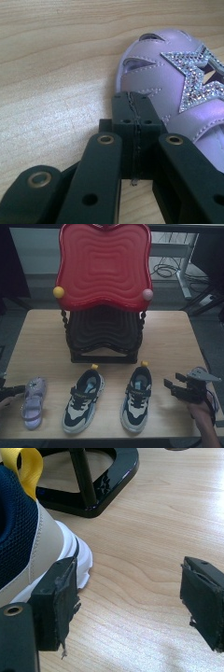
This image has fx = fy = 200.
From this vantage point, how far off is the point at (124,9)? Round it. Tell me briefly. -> It's 16 cm away.
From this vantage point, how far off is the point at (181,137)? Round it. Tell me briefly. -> It's 8 cm away.
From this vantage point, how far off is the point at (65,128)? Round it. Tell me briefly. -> It's 12 cm away.
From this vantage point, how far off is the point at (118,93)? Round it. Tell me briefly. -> It's 11 cm away.
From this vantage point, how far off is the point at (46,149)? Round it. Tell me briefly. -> It's 11 cm away.
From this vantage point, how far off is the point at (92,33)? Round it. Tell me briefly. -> It's 14 cm away.
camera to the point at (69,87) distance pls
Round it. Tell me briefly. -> Roughly 13 cm from the viewpoint.
